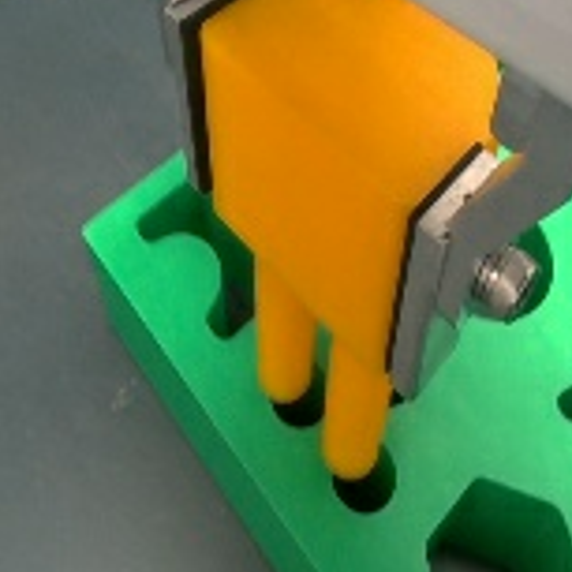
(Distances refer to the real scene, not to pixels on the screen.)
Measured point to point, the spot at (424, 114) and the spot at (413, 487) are 10.3 cm apart.
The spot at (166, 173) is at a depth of 25.9 cm.
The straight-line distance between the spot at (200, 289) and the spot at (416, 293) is 12.6 cm.
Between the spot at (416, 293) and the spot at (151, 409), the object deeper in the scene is the spot at (151, 409).
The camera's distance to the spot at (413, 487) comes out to 19.2 cm.
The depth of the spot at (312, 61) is 13.8 cm.
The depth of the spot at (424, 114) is 12.6 cm.
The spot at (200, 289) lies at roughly 23.0 cm from the camera.
